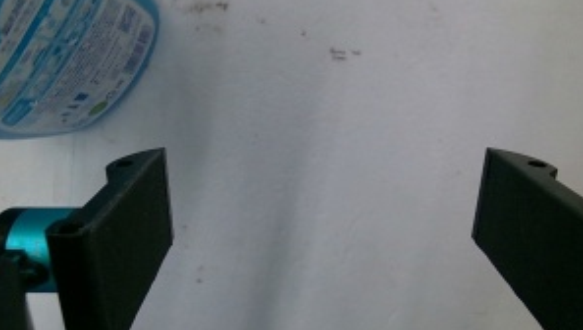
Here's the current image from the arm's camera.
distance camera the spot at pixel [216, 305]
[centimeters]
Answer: Around 24.1 cm
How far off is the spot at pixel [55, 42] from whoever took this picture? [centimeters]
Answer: Around 14.3 cm
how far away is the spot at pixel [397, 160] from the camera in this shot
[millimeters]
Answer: Around 232 mm
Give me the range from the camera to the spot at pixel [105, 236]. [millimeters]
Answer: Around 73 mm
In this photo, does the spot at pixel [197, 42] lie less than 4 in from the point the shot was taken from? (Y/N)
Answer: N
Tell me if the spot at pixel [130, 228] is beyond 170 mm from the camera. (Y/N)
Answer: N
